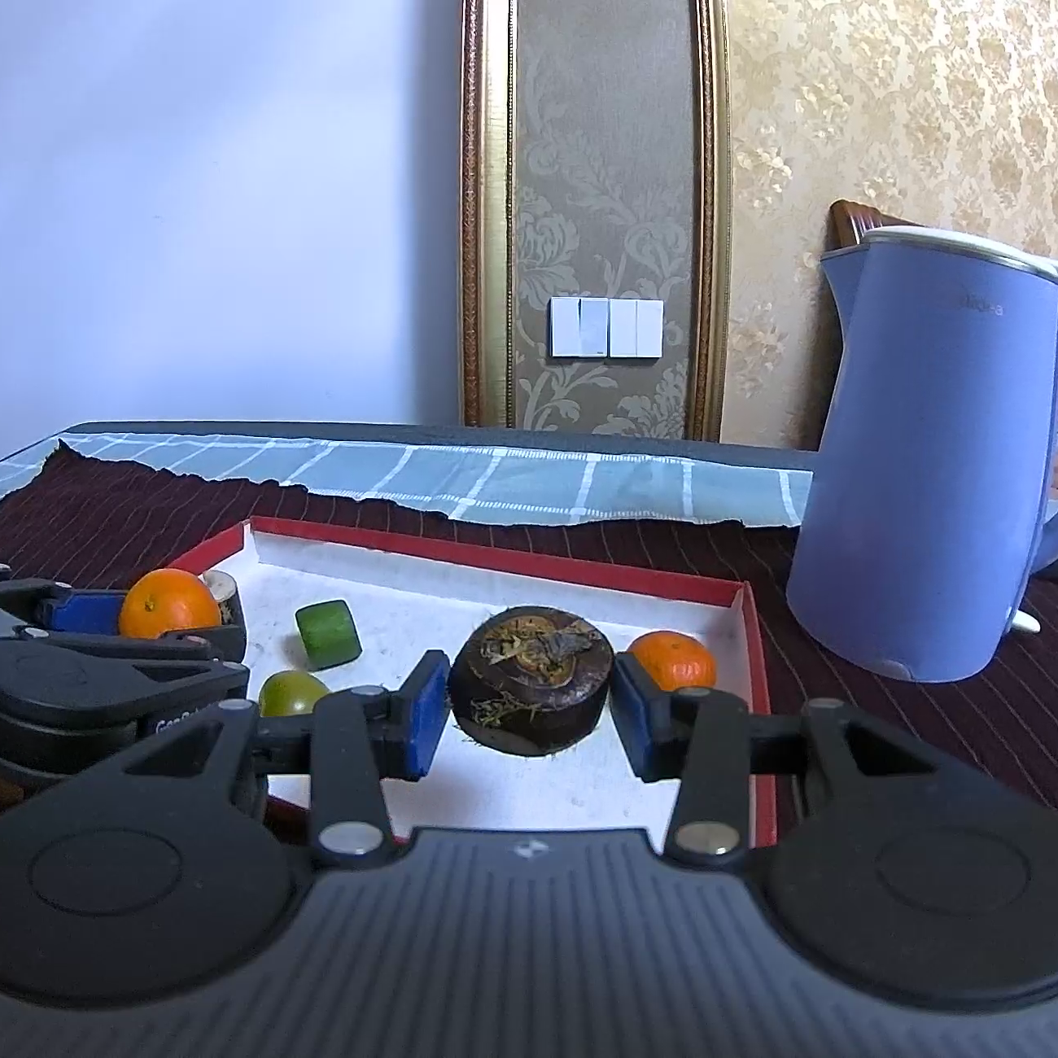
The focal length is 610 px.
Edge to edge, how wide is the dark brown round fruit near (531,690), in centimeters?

3.5 centimeters or so.

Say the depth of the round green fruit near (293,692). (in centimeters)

It's roughly 23.0 centimeters from the lens.

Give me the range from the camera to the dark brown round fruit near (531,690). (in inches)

It's about 5.0 inches away.

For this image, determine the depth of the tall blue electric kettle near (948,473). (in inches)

That's 9.7 inches.

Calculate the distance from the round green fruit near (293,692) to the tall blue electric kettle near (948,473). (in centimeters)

I'd say 31.6 centimeters.

